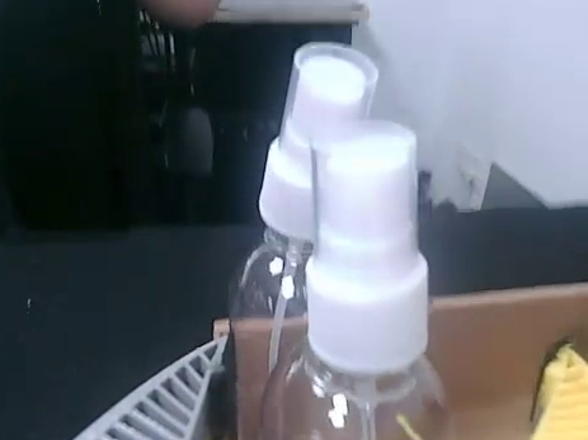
nearer of the point at (578, 258) and the point at (530, 86) - the point at (578, 258)
the point at (122, 269) distance to camera - 34 centimetres
viewer distance to the point at (174, 288) - 33 centimetres
camera range to the point at (31, 433) - 23 centimetres
range to the point at (79, 419) - 24 centimetres
lens-to-point at (424, 98) distance - 171 centimetres
